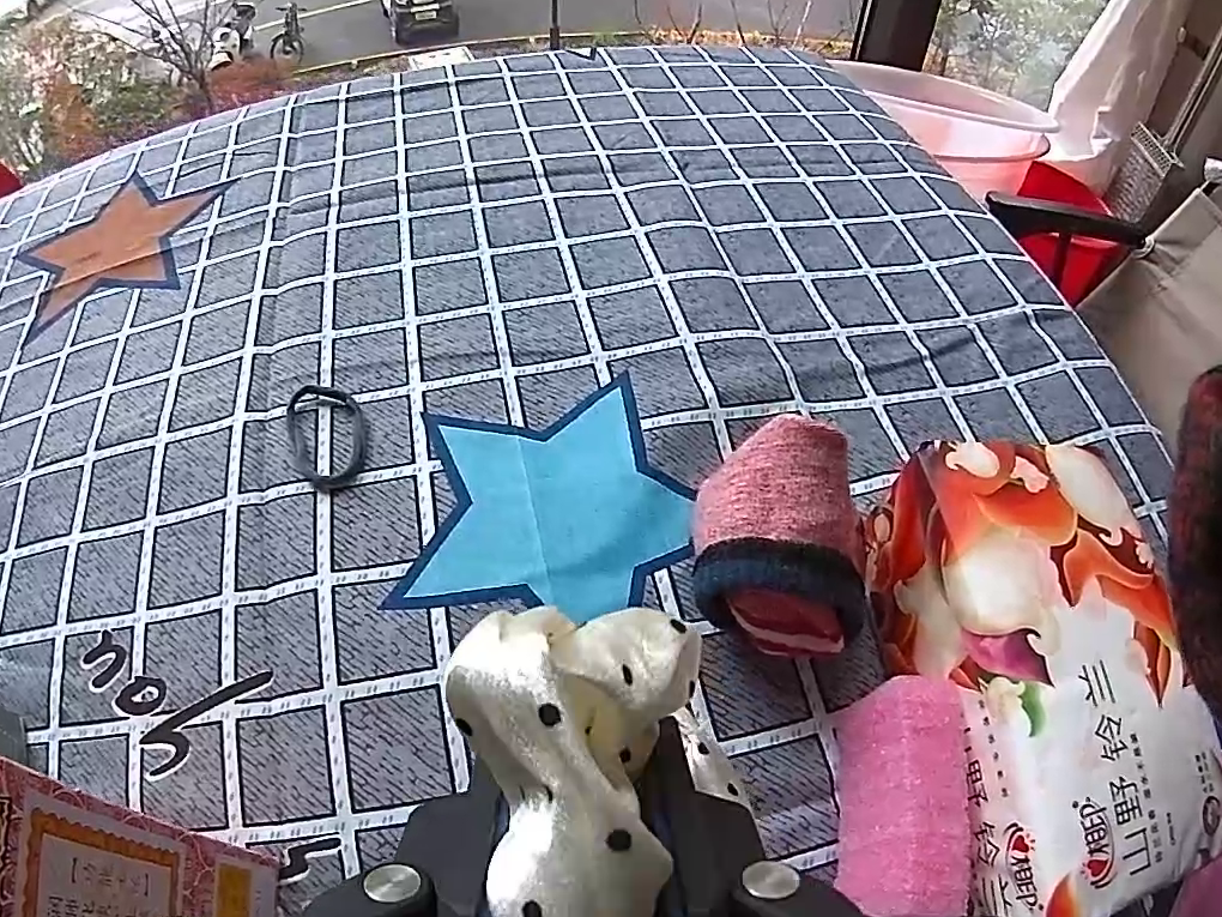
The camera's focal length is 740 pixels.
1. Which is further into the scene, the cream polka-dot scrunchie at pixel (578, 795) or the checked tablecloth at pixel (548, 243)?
The checked tablecloth
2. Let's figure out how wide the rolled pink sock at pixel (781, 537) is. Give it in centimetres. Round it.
5 centimetres
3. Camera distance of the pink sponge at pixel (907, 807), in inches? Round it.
7 inches
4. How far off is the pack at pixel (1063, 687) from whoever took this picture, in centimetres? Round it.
17 centimetres
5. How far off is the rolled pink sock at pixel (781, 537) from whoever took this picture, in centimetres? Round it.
21 centimetres
